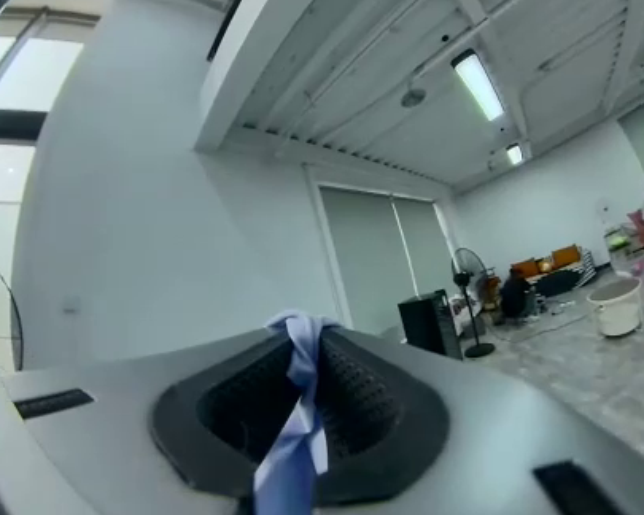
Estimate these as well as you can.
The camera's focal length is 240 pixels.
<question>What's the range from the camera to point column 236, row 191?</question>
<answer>About 1.86 m.</answer>
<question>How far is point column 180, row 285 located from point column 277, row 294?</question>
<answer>roughly 0.74 m</answer>
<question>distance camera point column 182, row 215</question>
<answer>I'd estimate 1.53 m.</answer>
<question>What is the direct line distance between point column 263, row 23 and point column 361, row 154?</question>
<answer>Around 2.28 m.</answer>
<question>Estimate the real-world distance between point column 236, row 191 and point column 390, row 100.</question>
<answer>Around 1.71 m, point to point.</answer>
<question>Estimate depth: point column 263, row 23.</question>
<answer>Approximately 0.82 m.</answer>
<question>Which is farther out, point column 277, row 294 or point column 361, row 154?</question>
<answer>The more distant is point column 361, row 154.</answer>
